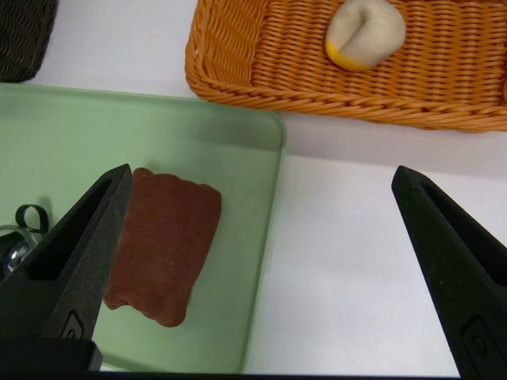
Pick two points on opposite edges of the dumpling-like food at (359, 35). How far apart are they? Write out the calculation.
Real span ≈ 6.6 cm
Edges: (326, 35), (405, 35)
Apparent span = 405 - 326 = 79 px
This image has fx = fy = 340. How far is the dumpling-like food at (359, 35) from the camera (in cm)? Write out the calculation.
Depth = focal length · real span / apparent span = 340 · 6.6 / 79 = 28.4 cm
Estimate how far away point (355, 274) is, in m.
0.298
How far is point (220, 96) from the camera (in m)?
0.262
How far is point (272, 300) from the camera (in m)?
0.307
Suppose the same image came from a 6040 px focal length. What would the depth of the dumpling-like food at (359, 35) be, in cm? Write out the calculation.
Depth = focal length · real span / apparent span = 6040 · 6.6 / 79 = 504.6 cm
